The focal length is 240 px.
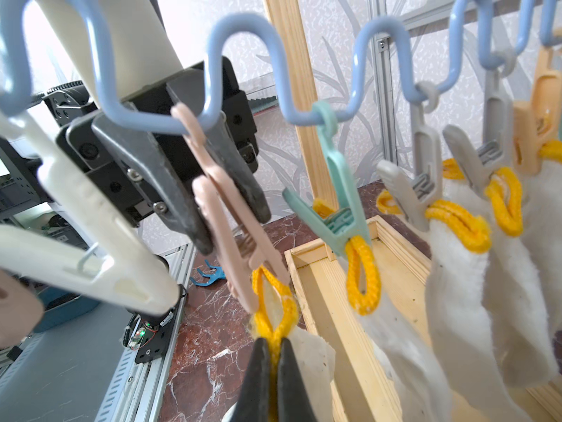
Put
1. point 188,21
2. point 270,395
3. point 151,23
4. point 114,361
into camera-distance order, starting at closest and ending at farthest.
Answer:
1. point 270,395
2. point 151,23
3. point 114,361
4. point 188,21

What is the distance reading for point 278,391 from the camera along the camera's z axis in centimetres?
7.1

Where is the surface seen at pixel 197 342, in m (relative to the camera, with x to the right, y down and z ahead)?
(-0.178, 0.260, 0.494)

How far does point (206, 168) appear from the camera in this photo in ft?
0.264

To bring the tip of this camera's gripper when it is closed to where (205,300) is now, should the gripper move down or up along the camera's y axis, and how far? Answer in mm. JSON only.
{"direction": "down", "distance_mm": 159}

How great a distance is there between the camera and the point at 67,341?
611 mm

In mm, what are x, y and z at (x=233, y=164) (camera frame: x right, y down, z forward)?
(-18, -16, 87)

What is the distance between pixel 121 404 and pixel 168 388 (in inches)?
3.69

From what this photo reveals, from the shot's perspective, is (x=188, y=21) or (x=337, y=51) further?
(x=337, y=51)

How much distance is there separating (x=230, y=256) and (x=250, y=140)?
0.096 m

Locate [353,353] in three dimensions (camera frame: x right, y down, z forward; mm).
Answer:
(115, 210, 380)

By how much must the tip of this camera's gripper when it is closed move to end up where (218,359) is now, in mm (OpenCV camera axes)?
(-117, 214, 352)

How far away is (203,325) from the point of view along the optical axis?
1.717ft

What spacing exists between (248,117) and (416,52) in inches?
24.70

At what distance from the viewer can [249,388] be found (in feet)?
0.225

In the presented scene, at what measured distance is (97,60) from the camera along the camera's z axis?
0.204 ft

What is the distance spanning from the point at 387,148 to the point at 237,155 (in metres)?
0.821

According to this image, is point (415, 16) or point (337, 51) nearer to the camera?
point (415, 16)

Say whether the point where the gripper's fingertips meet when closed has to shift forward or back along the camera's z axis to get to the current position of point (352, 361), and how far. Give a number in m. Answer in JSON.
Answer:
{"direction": "forward", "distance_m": 0.276}

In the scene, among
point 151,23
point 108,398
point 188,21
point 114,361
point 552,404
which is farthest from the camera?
point 188,21

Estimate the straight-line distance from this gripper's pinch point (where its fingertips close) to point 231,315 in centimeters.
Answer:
47.4

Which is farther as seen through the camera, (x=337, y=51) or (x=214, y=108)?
(x=337, y=51)

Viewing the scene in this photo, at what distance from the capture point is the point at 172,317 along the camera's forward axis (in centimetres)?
56.0

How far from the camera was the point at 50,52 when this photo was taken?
1.880 ft

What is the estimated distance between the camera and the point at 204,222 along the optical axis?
3.21 inches

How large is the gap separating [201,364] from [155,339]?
0.146 metres

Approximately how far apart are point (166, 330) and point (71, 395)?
21.0cm
